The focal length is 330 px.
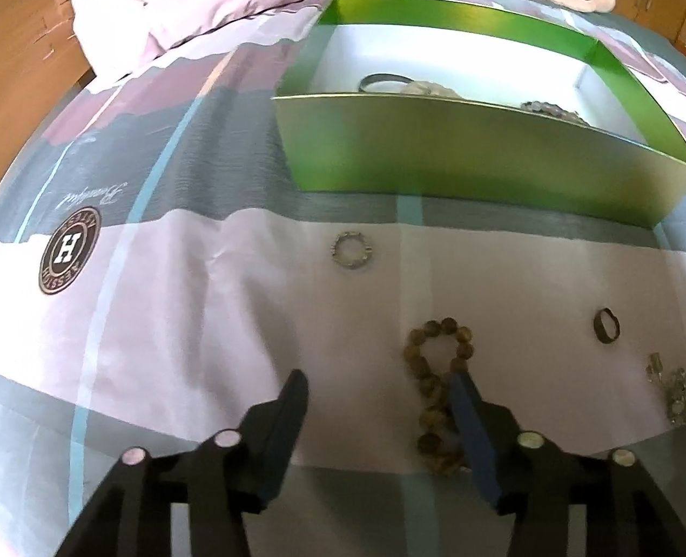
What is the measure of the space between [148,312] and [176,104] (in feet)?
0.757

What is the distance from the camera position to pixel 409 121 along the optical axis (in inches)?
5.74

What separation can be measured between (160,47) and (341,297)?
19.51 inches

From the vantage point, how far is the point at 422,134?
0.152m

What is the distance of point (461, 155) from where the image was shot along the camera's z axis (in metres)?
0.160

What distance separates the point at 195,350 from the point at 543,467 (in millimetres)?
161

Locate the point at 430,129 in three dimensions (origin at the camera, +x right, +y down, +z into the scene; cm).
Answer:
(4.2, -7.4, 14.8)

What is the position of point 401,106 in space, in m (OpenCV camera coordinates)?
(0.025, -0.080, 0.138)

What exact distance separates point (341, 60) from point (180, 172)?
0.182 meters

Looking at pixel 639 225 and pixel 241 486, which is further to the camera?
pixel 639 225

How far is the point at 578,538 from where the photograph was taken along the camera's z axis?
9.5 centimetres

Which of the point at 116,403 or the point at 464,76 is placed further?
the point at 464,76

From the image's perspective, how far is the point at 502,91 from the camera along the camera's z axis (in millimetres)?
250

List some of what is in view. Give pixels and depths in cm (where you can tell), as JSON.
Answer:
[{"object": "dark ring", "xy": [606, 325]}, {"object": "beaded bracelet", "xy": [436, 386]}, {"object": "green box", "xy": [474, 159], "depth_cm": 16.1}, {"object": "small sparkly ring", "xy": [351, 251]}]

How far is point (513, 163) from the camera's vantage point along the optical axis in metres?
0.158

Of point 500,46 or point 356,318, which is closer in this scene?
point 356,318

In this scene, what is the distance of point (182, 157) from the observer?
0.232 m

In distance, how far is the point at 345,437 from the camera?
13.7 cm
